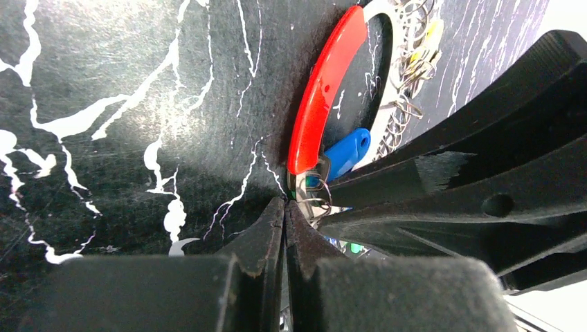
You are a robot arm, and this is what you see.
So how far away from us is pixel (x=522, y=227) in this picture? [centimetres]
About 11.9 centimetres
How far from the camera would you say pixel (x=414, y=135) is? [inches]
About 10.2 inches
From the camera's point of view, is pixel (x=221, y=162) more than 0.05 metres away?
Yes
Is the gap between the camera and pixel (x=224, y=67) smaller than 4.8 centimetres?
No
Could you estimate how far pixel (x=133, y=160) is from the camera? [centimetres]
About 9.2 centimetres
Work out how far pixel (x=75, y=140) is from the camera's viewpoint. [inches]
About 3.1 inches
